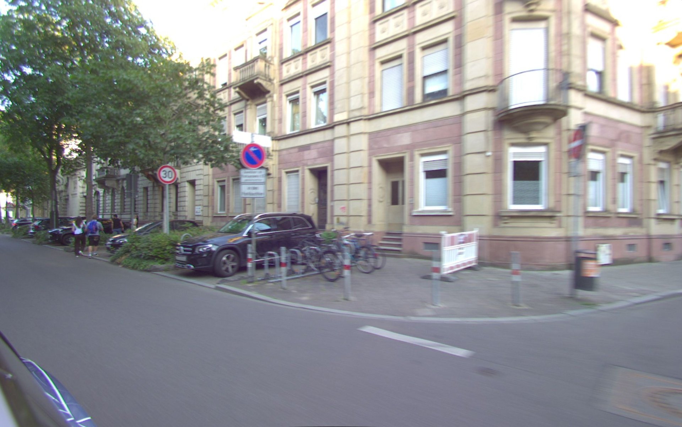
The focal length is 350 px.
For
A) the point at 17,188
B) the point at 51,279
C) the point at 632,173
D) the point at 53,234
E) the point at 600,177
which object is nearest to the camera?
the point at 51,279

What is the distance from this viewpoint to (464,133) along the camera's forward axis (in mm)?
10873

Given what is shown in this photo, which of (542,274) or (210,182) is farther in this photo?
(210,182)

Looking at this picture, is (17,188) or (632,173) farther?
(17,188)

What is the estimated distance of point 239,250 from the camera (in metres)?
9.73

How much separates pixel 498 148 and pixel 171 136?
30.7 feet

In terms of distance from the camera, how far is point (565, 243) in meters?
9.94

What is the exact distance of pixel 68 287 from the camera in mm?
7956

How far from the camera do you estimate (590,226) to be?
10700mm

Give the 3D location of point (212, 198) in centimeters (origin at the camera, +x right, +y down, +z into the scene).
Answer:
(-730, -79, 2096)

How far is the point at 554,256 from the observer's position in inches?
386

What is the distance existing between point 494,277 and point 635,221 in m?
7.05

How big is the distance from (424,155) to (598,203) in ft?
18.7

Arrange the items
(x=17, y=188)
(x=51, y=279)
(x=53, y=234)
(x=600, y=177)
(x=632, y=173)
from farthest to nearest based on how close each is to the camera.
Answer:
(x=17, y=188)
(x=53, y=234)
(x=632, y=173)
(x=600, y=177)
(x=51, y=279)

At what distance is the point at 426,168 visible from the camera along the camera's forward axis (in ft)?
38.9

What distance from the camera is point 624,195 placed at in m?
12.1

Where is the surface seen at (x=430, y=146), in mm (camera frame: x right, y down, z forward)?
(3115, -2101, 11631)

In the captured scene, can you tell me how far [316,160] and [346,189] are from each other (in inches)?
87.7

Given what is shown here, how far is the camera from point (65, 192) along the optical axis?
45.8 metres

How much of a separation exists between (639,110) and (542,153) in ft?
16.9

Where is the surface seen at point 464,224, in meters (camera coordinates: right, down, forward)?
(3.92, 0.35, 10.81)

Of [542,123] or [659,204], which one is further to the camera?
[659,204]

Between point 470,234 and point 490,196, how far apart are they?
164cm
